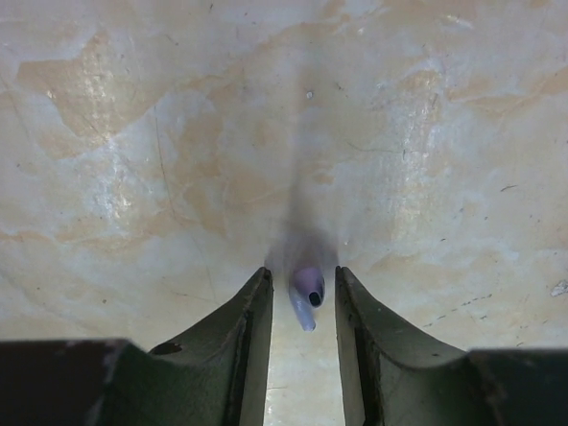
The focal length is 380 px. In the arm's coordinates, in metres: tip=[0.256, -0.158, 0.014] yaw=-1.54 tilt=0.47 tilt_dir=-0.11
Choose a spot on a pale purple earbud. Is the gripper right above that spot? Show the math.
Pale purple earbud: pixel (306, 298)
Spot straight below the gripper: (304, 277)
Gap right in the picture ~ 0.000 m
Gap up in the picture ~ -0.007 m
Picture right, in the arm's axes = (cos(yaw), sin(yaw)) = (cos(-1.54), sin(-1.54)) = (0.031, -1.000)
Picture up, in the arm's axes = (-sin(yaw), cos(yaw)) = (1.000, 0.031)
Move = gap right * picture right + gap up * picture up = 0.000 * (0.031, -1.000) + (-0.007) * (1.000, 0.031) = (-0.007, 0.000) m
New position = tip + move = (0.256, -0.158) + (-0.007, 0.000) = (0.249, -0.158) m
Length of the move = sqrt((-0.007)**2 + 0.000**2) = 0.007 m
Lined up (within 0.02 m)? 0.007 < 0.02, so yes
